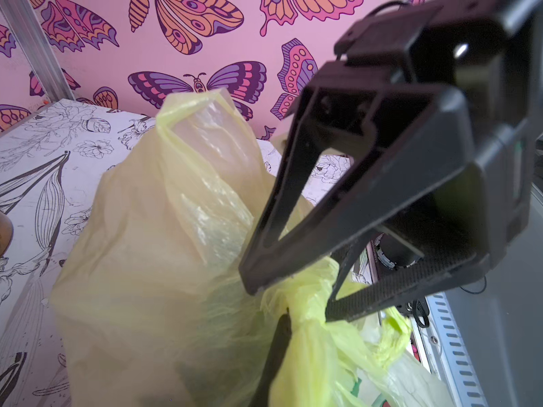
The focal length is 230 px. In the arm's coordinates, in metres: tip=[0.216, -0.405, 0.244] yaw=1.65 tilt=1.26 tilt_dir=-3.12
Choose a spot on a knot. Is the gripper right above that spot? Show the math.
Knot: at (298, 312)
Going straight down, the gripper lands at: (259, 401)
Gap right in the picture ~ 0.000 m
Gap up in the picture ~ 0.003 m
Picture right, in the arm's axes = (cos(yaw), sin(yaw)) = (cos(1.65), sin(1.65)) = (-0.079, 0.997)
Picture up, in the arm's axes = (-sin(yaw), cos(yaw)) = (-0.997, -0.079)
Move = gap right * picture right + gap up * picture up = 0.000 * (-0.079, 0.997) + 0.003 * (-0.997, -0.079) = (-0.003, 0.000) m
Target = tip + move = (0.216, -0.405) + (-0.003, 0.000) = (0.213, -0.405) m
Length of the move = sqrt((-0.003)**2 + 0.000**2) = 0.003 m
Lined up (within 0.02 m)? 0.003 < 0.02, so yes
